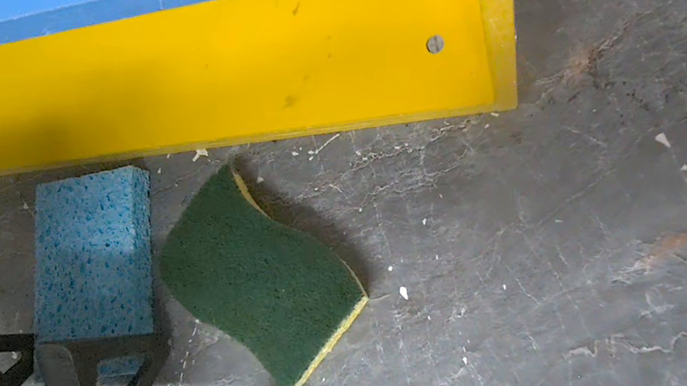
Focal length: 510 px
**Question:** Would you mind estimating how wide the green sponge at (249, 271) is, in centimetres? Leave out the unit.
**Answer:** 6.7

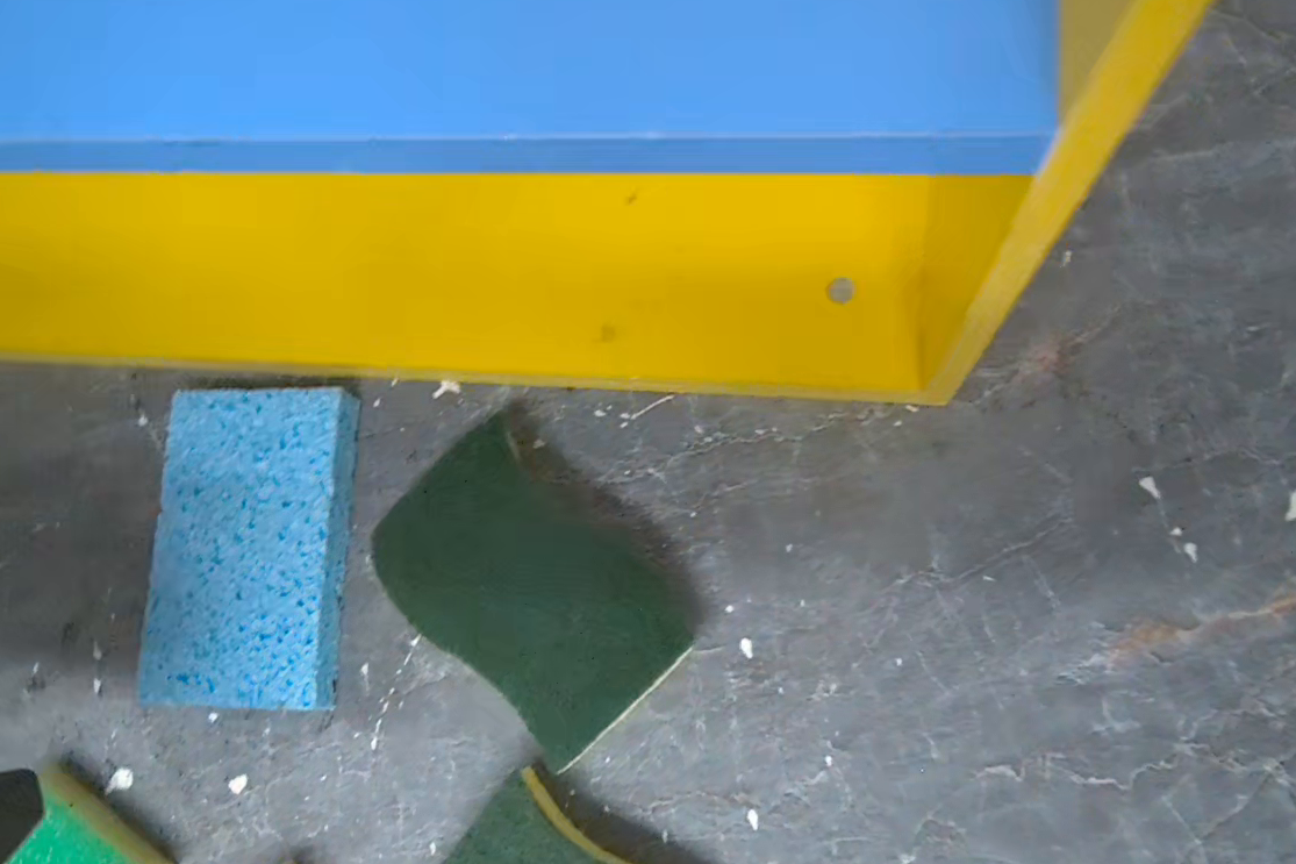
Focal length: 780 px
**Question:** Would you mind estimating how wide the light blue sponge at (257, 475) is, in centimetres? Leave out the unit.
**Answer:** 7.9

